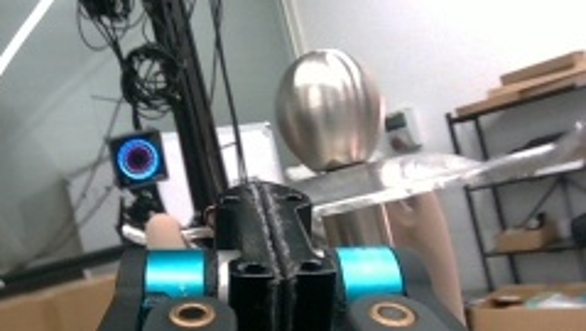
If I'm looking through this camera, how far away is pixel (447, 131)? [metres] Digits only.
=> 3.39
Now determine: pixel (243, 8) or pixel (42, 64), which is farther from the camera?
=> pixel (243, 8)
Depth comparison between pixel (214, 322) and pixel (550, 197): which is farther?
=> pixel (550, 197)
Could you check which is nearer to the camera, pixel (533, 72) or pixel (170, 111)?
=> pixel (170, 111)
